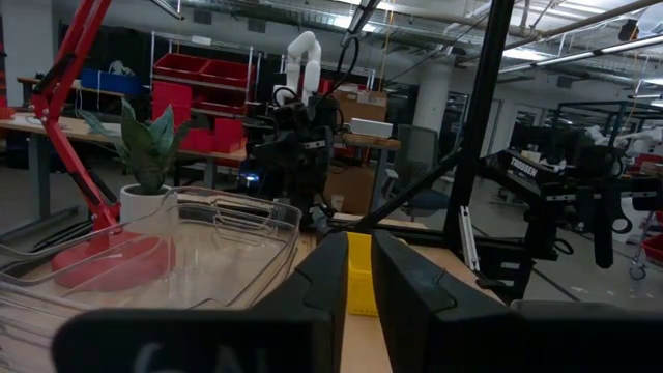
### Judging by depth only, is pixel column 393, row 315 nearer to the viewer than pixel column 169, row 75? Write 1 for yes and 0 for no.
1

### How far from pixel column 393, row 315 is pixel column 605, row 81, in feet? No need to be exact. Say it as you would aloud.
twenty-one feet

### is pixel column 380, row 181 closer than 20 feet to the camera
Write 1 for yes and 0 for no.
1

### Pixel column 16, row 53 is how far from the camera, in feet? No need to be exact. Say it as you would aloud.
twelve feet

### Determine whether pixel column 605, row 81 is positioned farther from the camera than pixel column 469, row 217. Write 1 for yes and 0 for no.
1

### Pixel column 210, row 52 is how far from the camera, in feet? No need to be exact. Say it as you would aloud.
sixteen feet

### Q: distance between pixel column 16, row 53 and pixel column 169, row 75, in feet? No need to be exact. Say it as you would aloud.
five feet

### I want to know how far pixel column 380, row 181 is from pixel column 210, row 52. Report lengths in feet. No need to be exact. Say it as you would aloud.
eleven feet

